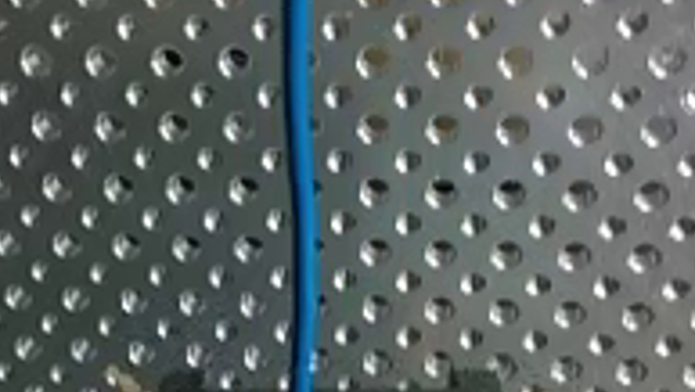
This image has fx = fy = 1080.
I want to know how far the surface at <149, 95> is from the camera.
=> approx. 32.4 centimetres
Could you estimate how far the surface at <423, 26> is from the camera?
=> approx. 30.7 centimetres
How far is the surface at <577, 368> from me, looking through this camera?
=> approx. 34.7 centimetres
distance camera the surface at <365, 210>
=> approx. 33.1 centimetres
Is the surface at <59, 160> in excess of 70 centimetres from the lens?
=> no
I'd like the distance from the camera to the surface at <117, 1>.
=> approx. 31.4 centimetres
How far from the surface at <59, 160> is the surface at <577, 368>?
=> approx. 17.6 centimetres
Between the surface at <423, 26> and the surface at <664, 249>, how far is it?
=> approx. 9.8 centimetres
